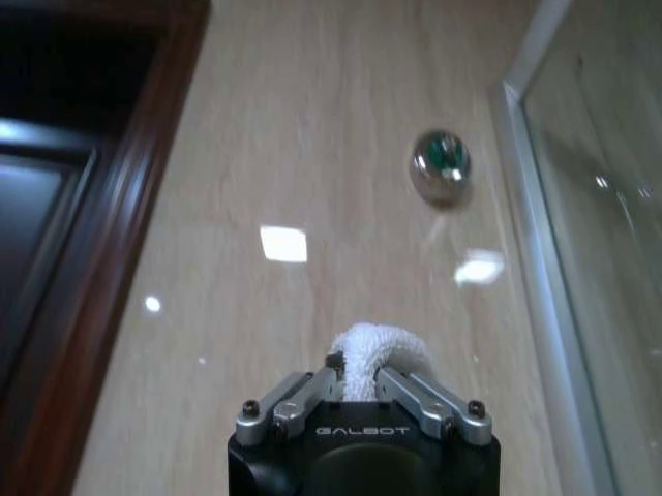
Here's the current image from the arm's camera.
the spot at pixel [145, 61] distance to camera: 48 cm
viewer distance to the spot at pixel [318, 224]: 41 cm
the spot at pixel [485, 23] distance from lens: 55 cm
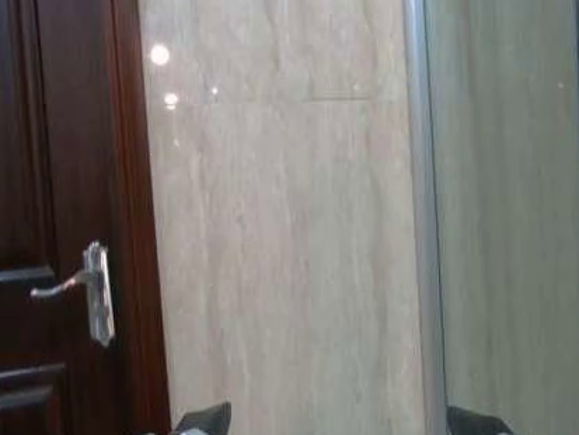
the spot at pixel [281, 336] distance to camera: 85 cm
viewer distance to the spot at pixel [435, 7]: 89 cm
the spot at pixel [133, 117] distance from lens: 81 cm
